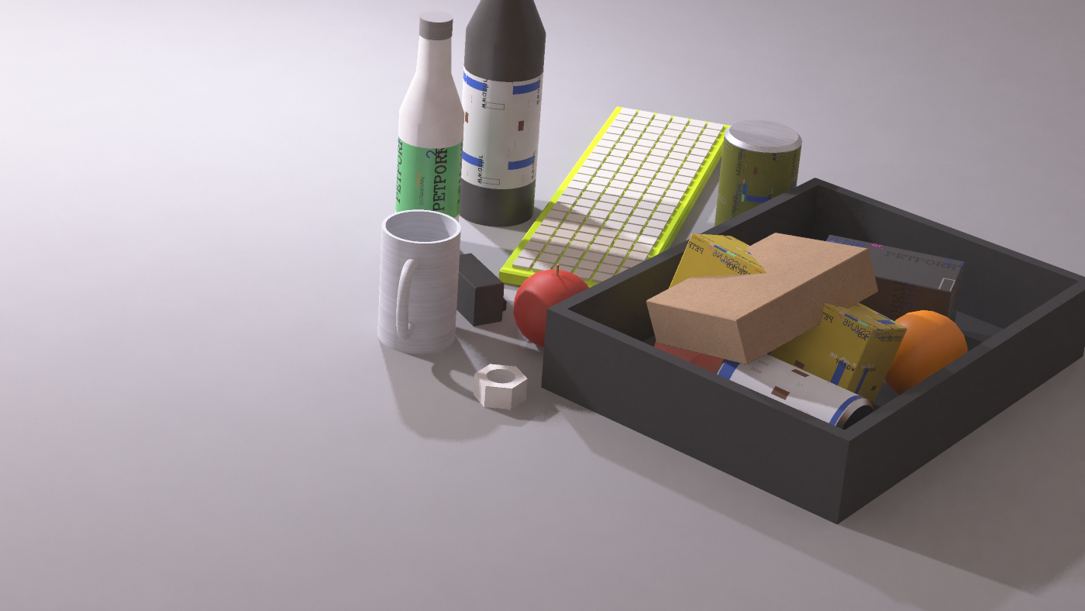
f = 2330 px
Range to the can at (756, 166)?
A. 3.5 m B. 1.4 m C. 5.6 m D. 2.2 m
D

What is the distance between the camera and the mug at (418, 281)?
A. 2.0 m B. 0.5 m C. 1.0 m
A

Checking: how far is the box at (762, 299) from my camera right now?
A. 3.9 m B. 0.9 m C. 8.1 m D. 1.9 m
D

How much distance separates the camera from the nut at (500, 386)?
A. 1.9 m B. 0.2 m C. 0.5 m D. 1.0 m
A

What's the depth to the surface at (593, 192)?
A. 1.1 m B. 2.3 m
B

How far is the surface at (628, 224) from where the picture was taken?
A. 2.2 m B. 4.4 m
A

